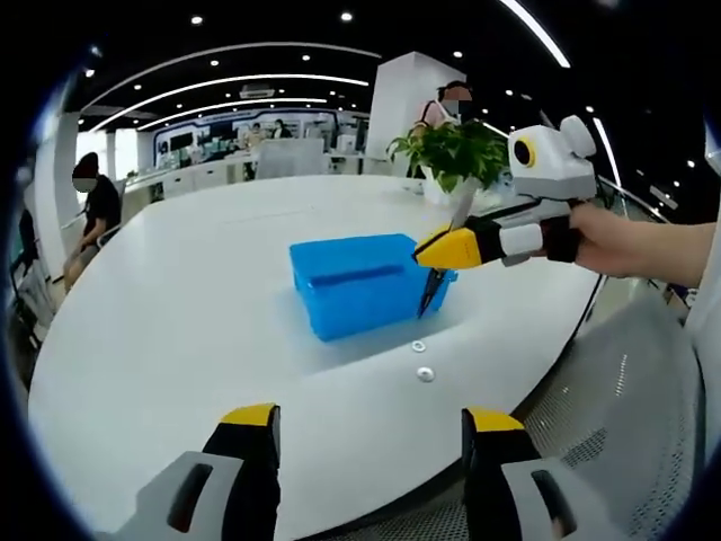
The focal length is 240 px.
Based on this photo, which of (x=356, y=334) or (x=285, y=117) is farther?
(x=285, y=117)

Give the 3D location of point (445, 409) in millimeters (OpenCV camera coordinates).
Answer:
(61, 99, 180)

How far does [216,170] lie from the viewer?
1.840m

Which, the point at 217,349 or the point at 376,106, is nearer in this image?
the point at 217,349

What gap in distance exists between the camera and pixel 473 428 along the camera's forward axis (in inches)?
3.29

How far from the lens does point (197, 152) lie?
3.116 meters

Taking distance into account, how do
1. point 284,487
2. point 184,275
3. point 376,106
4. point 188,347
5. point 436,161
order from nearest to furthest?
point 284,487, point 188,347, point 184,275, point 436,161, point 376,106

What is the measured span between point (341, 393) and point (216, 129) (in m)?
5.381

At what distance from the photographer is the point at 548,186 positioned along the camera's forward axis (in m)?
0.139

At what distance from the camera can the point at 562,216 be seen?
13.2 cm

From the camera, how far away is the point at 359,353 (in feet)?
0.728

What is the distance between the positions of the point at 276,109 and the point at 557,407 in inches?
206.93

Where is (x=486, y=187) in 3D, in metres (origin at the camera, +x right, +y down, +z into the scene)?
(0.382, -0.363, 0.690)

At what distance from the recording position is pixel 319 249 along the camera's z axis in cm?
28.7

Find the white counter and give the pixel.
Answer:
(170, 339)

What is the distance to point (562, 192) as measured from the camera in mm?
127

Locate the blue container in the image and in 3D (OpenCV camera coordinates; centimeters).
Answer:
(361, 306), at (-1.2, 1.1, 21.7)

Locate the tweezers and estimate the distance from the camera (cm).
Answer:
(430, 295), 20.3 cm

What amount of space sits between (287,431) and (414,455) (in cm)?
9.6

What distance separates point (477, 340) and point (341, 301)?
163 mm
